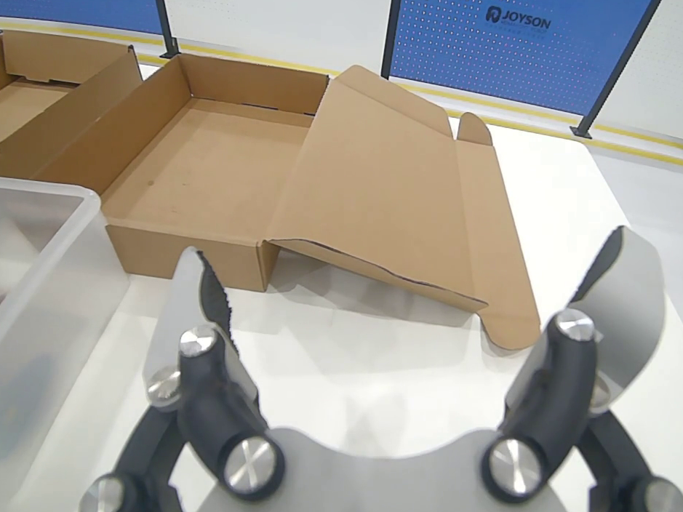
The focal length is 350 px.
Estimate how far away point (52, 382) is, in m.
0.220
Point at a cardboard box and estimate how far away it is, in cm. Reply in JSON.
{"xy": [217, 157], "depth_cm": 42.8}
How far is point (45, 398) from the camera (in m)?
0.215
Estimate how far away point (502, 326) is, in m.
0.320
